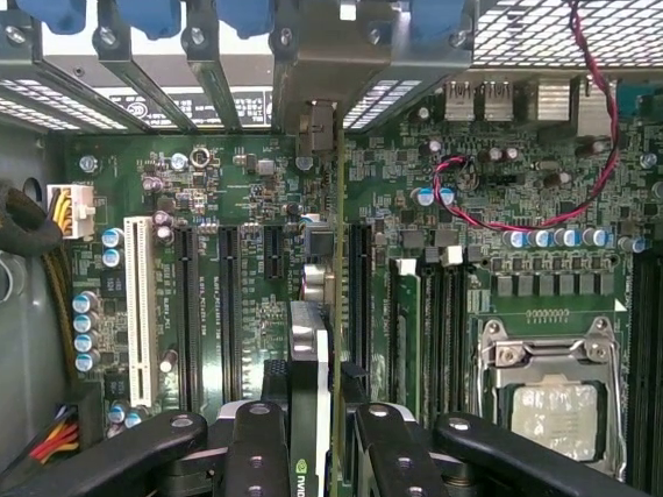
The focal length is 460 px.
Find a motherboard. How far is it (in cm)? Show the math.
Pixel: (498, 325)
Endpoints: (73, 268), (630, 298)
Size in the image = sqrt((630 - 73)^2 + (298 - 268)^2) = 558 px
Physical size: about 27.3 cm
Depth = focal length * physical size / size in the image = 460 * 27.3 / 558 = 22.5 cm
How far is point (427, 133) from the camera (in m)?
0.216
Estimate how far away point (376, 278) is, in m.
0.220
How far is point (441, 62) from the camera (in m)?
0.109
